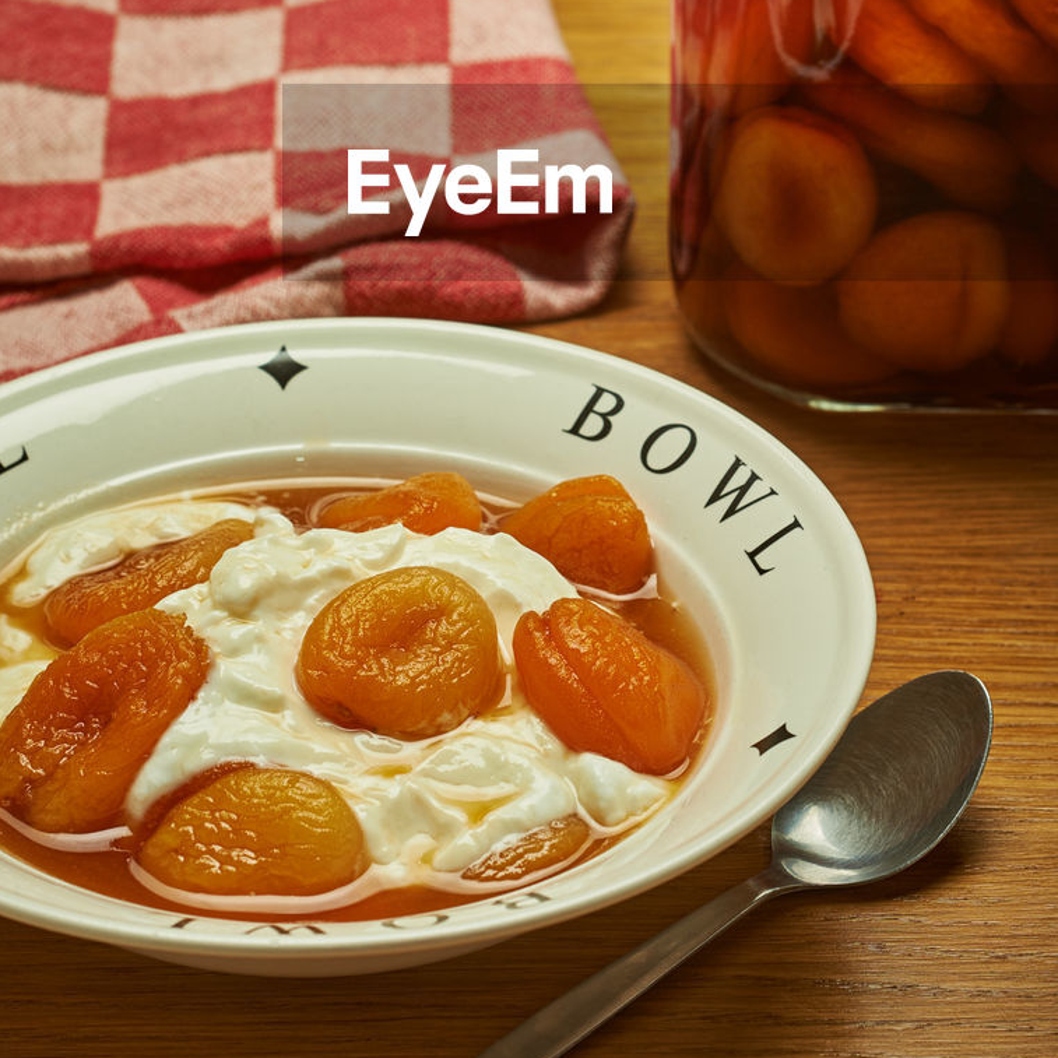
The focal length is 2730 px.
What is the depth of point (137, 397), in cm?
59.6
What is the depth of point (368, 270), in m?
0.708
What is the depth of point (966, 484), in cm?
63.0
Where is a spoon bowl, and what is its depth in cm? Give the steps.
Position in the image: (889, 783)
Edges: (794, 879), (983, 686)
Size in pixels = sqrt((983 - 794)**2 + (879 - 686)**2) = 270 px
Actual size ~ 5.2 cm
Distance = focal length * actual size / size in pixels = 2730 * 5.2 / 270 = 52.6 cm
